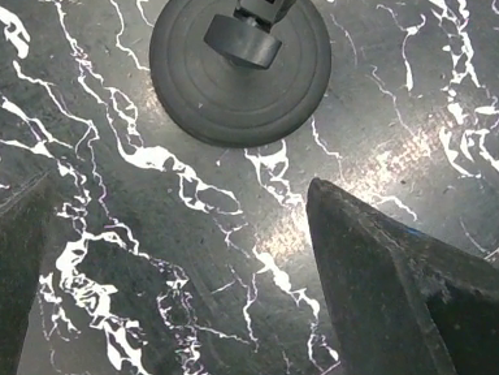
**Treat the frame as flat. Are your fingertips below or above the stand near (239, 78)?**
Below.

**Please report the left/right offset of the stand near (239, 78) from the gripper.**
Right 36mm.

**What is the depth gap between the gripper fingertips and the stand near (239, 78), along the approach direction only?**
About 151mm.

